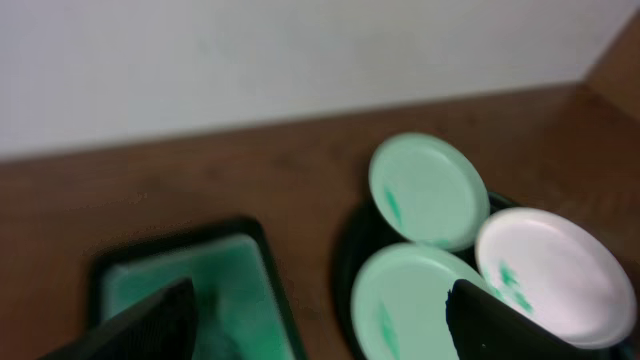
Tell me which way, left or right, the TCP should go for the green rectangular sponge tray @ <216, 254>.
Left, that's it.
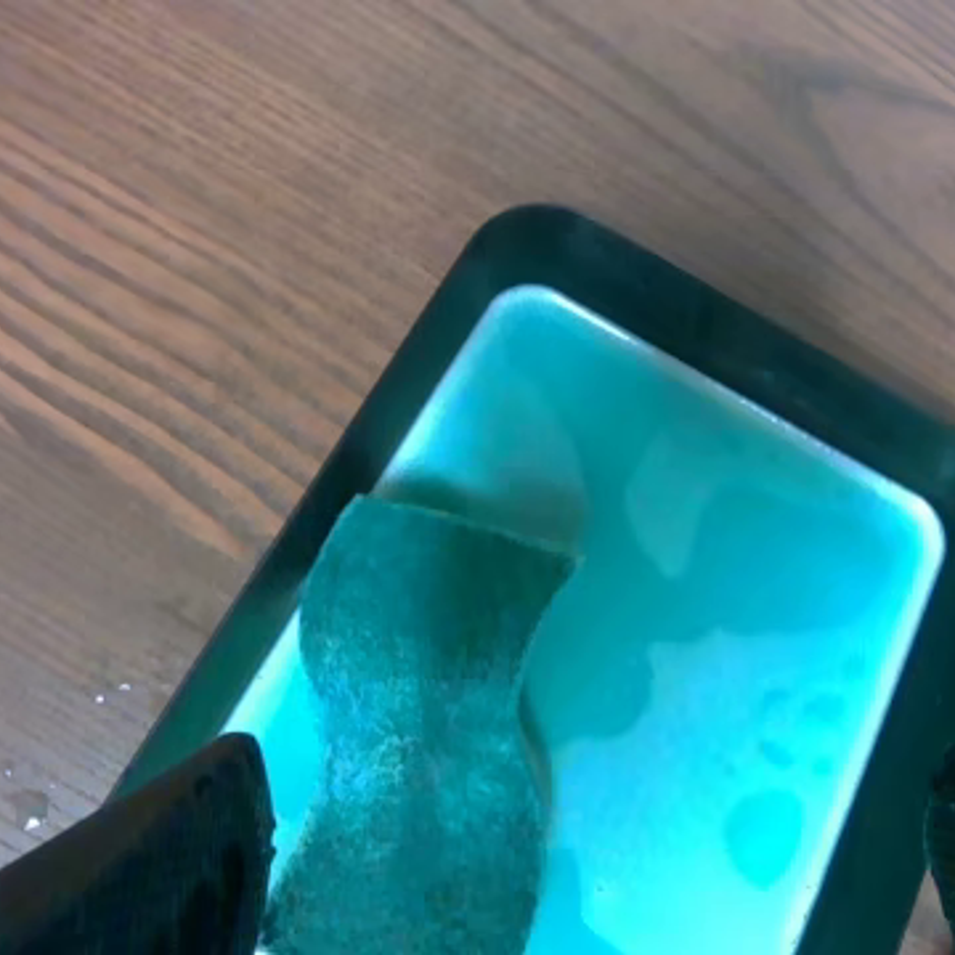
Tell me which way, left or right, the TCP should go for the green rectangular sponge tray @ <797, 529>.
Right, that's it.
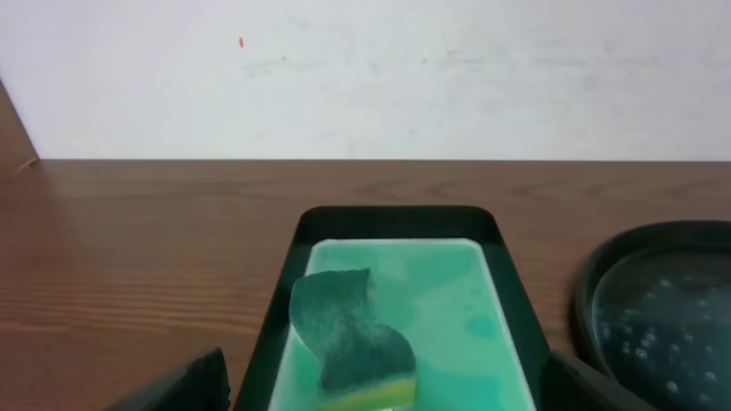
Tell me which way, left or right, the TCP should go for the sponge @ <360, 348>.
Left, that's it.
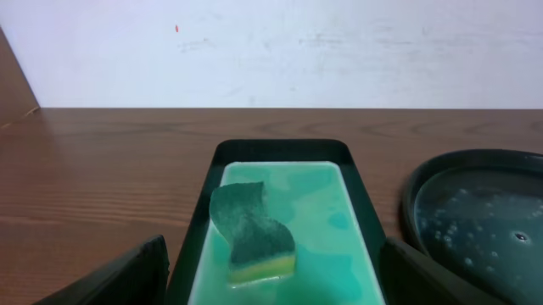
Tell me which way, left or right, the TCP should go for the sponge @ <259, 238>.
Left, that's it.
